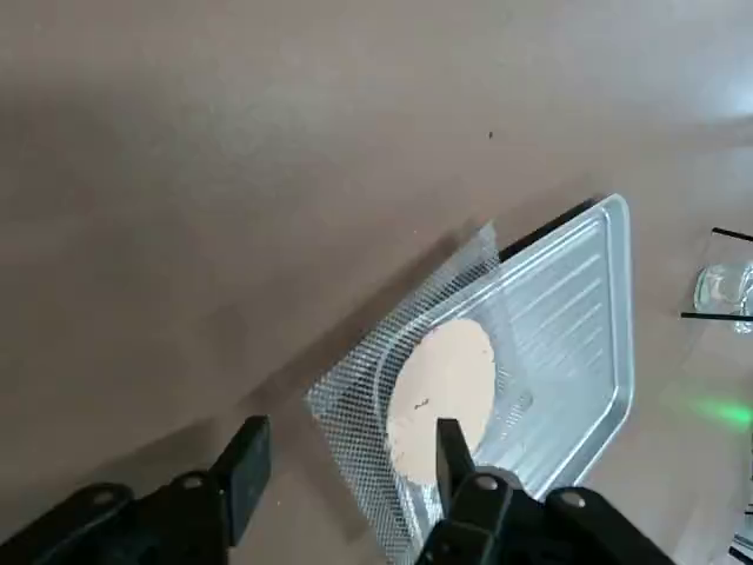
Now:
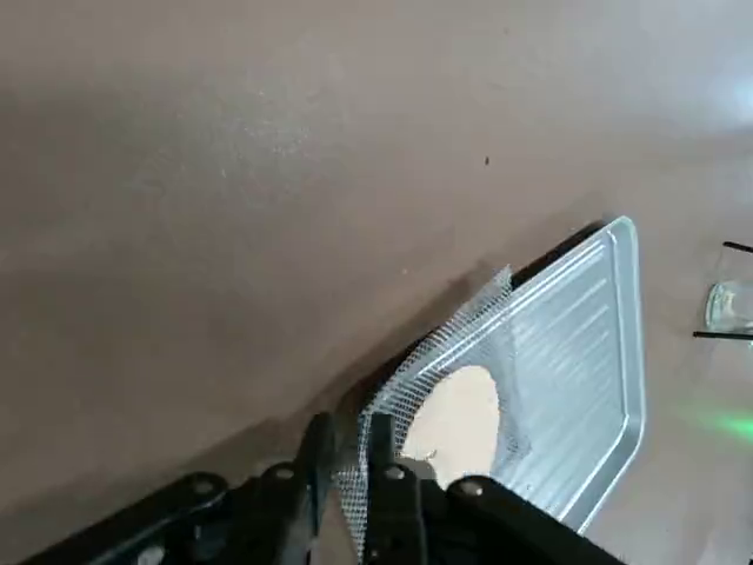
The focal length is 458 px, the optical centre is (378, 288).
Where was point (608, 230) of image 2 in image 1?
[602, 207]
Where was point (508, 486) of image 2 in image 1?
[503, 443]
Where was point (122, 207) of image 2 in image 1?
[169, 157]
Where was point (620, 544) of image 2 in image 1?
hidden
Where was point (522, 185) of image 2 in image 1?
[521, 160]
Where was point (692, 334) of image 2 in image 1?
[680, 315]
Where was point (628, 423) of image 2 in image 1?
[618, 394]
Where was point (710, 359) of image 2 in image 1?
[698, 341]
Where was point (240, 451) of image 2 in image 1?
[264, 385]
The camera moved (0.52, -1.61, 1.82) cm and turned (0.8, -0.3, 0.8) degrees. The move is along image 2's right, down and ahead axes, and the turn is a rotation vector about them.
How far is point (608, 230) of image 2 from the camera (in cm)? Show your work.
In image 1: (602, 207)
Lens distortion: small
Without the rotation = (602, 207) rotated by (-0.8, 0.3, -0.8) degrees = (603, 210)
Disparity in y = 210 - 230 = -20 px
Pixels from centre = 210 - 288 = -78 px
Depth = (focal length * move down - pixels from centre * move ahead) / disparity = (458 * (-1.61) - (-78) * 1.82) / (-20) = (-737.38 - (-141.96)) / (-20) = -595.42 / (-20) = 29.8 cm
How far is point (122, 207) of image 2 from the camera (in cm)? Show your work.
In image 1: (169, 157)
Lens distortion: small
Without the rotation = (169, 157) rotated by (-0.8, 0.3, -0.8) degrees = (171, 167)
Disparity in x = 171 - 122 = 49 px
Pixels from centre = 171 - 378 = -207 px
Depth = (focal length * move right - pixels from centre * move ahead) / disparity = (458 * 0.52 - (-207) * 1.82) / 49 = (238.16 - (-376.74)) / 49 = 614.9 / 49 = 12.5 cm
